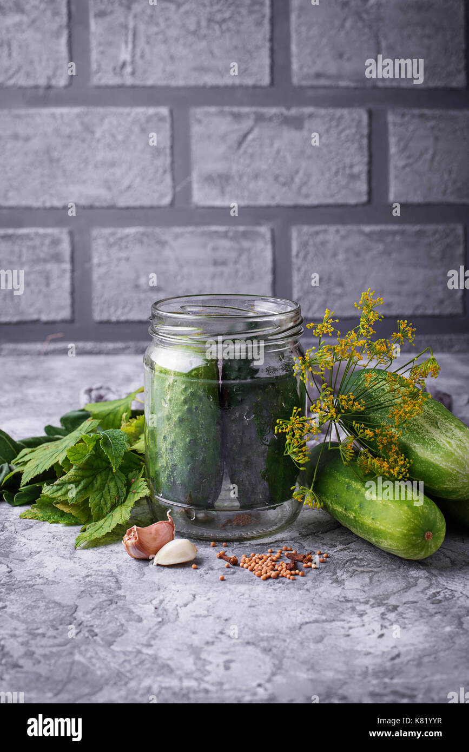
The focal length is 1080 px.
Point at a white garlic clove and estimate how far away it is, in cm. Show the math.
Position in the image: (176, 553)
Edge pixels: (153, 559), (195, 547)
Size in the image = sqrt((195 - 153)^2 + (559 - 547)^2) = 44 px
Actual size ≈ 2.2 cm
Depth = focal length * actual size / size in the image = 1080 * 2.2 / 44 = 54.0 cm
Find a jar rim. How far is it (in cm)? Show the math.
Position in the image: (225, 316)
Edge pixels: (150, 318), (302, 318)
Size in the image = 302 - 150 = 152 px
Actual size ≈ 8.0 cm
Depth = focal length * actual size / size in the image = 1080 * 8.0 / 152 = 56.8 cm
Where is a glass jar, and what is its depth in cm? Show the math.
Position in the image: (223, 412)
Edge pixels: (221, 295), (223, 538)
Size in the image = sqrt((223 - 221)^2 + (538 - 295)^2) = 243 px
Actual size ≈ 12.6 cm
Depth = focal length * actual size / size in the image = 1080 * 12.6 / 243 = 56.0 cm
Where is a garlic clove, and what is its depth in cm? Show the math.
Position in the image: (148, 538)
Edge pixels: (125, 549), (173, 526)
Size in the image = sqrt((173 - 125)^2 + (549 - 526)^2) = 53 px
Actual size ≈ 2.8 cm
Depth = focal length * actual size / size in the image = 1080 * 2.8 / 53 = 57.1 cm
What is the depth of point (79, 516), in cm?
59.5
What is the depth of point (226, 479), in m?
0.554
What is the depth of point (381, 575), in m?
0.544
